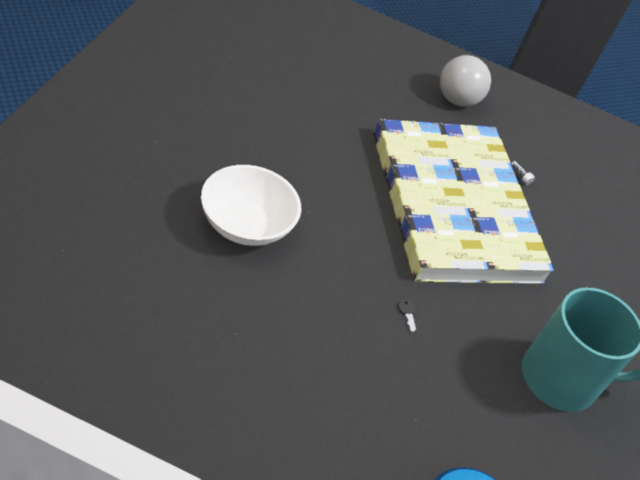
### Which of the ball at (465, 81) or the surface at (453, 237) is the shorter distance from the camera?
the surface at (453, 237)

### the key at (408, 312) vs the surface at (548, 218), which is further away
the surface at (548, 218)

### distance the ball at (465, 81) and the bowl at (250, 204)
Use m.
0.352 m

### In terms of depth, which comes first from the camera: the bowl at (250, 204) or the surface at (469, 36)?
the bowl at (250, 204)

